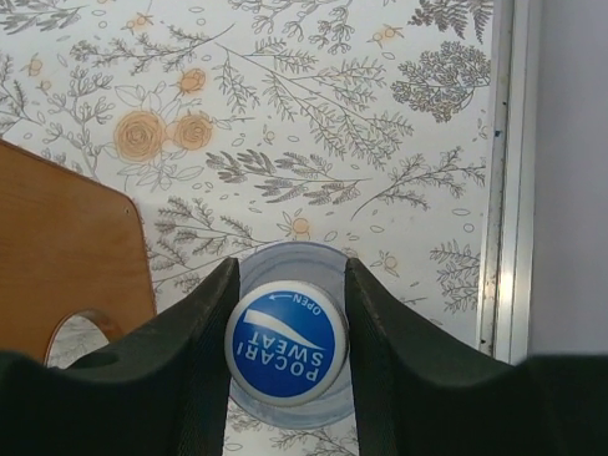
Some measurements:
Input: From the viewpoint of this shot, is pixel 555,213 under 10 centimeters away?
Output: no
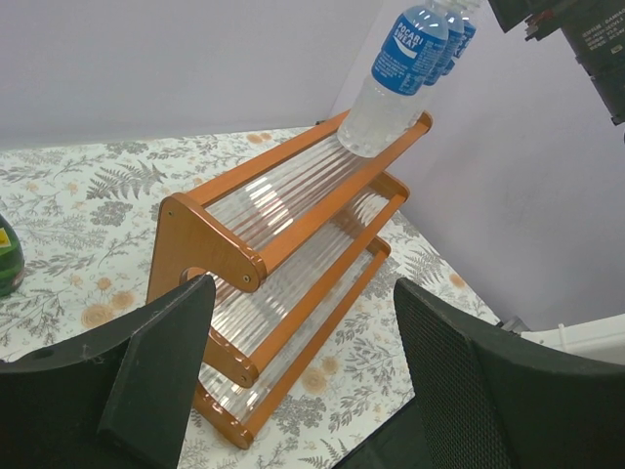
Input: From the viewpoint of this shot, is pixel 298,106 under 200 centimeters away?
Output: yes
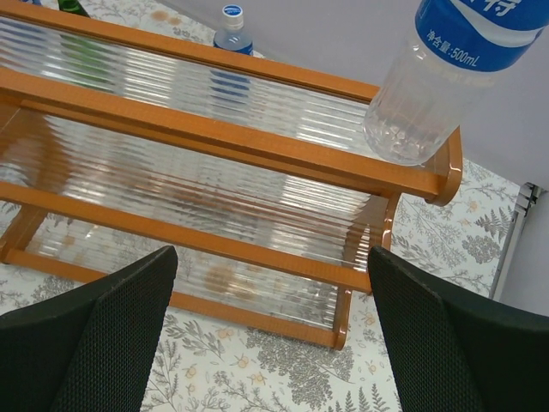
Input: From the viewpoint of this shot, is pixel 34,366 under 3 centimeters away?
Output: no
